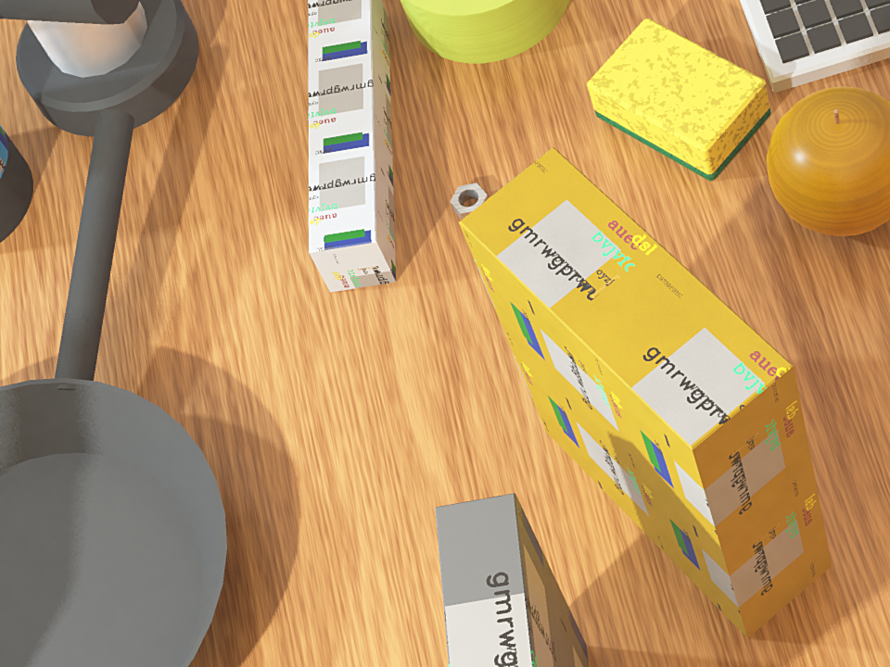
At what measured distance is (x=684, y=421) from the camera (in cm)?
92.3

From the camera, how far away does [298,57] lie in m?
1.356

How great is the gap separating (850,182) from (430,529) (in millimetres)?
292

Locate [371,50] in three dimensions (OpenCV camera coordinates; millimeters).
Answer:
(-44, -169, 1286)

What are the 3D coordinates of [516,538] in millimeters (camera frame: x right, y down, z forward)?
(32, 90, 948)

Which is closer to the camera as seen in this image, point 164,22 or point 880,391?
point 880,391

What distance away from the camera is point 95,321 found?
4.050 feet

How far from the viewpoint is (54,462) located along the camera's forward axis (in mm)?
1243

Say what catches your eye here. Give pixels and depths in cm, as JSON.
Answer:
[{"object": "box", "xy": [350, 144], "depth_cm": 125.5}, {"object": "nut", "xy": [465, 195], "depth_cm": 126.8}]

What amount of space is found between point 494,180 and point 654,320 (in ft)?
1.119

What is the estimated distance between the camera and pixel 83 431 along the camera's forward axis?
1233mm

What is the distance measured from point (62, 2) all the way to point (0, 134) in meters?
0.103

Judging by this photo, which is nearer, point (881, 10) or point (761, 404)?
point (761, 404)

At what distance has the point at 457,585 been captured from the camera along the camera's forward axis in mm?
944

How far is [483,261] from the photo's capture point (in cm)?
101.5

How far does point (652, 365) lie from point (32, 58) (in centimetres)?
57.7

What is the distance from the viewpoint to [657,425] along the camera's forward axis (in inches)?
36.99

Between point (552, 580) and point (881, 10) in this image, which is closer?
point (552, 580)
